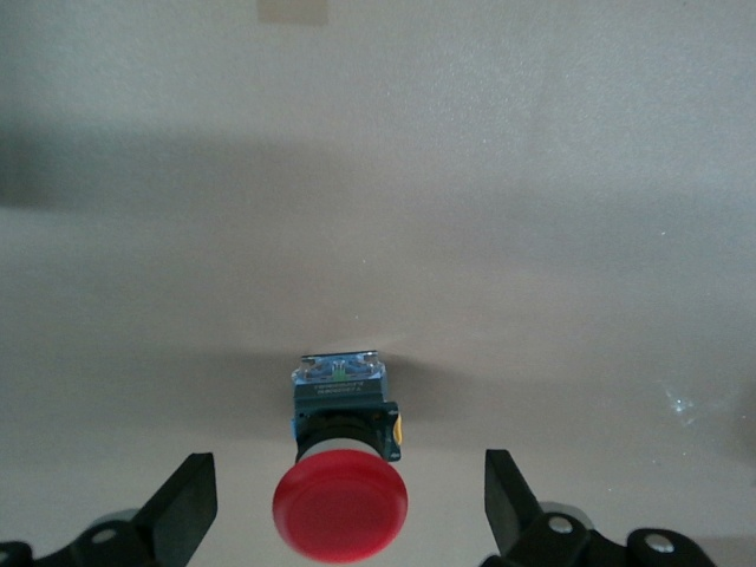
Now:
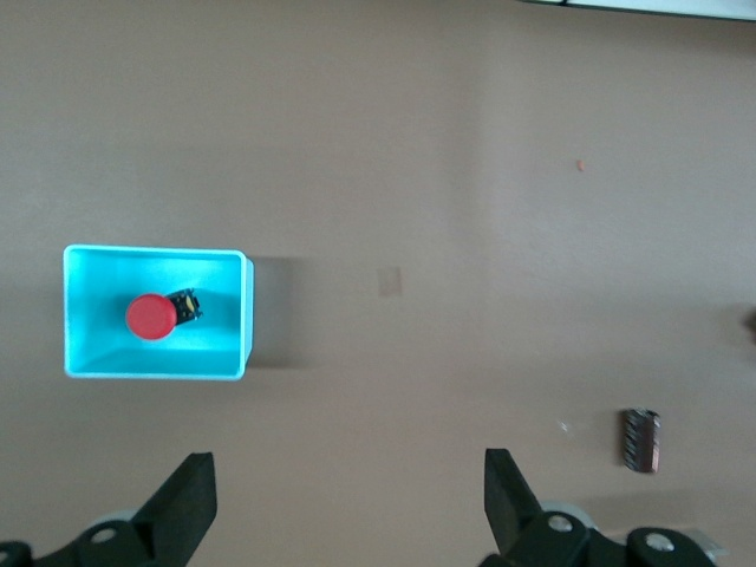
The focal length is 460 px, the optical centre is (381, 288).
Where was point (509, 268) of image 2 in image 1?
out of view
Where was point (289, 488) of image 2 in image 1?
[46, 498]
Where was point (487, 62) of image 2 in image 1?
out of view
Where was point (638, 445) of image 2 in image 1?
out of view
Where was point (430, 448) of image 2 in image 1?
hidden
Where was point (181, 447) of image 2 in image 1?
out of view
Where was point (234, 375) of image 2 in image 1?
out of view
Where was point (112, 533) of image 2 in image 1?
on the gripper
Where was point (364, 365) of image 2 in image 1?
[213, 236]
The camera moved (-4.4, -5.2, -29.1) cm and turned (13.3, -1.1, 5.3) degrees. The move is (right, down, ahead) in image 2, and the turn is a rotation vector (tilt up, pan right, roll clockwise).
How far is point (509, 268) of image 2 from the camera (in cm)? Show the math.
In image 1: out of view, so can't triangulate
Depth ~ 47.2 cm
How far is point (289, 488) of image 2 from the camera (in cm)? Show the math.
In image 1: (46, 498)
Lens distortion: small
Without the rotation = (46, 498) rotated by (-13.3, 1.1, -5.3) degrees = (36, 677)
Disparity in x = 36 - 289 = -253 px
Pixels from centre = 36 - 381 = -345 px
Depth = (focal length * move right - pixels from centre * move ahead) / disparity = (460 * (-4.4) - (-345) * (-29.1)) / (-253) = (-2024 - 10039.5) / (-253) = -12063.5 / (-253) = 47.7 cm
